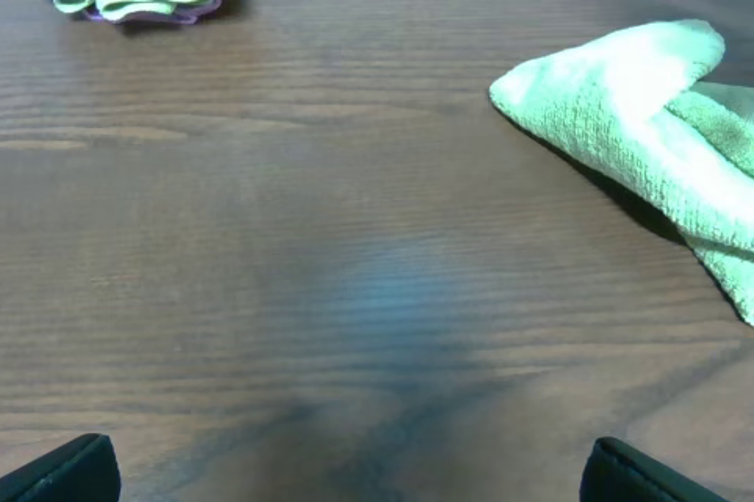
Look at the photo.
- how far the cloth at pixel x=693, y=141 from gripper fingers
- 0.309 metres
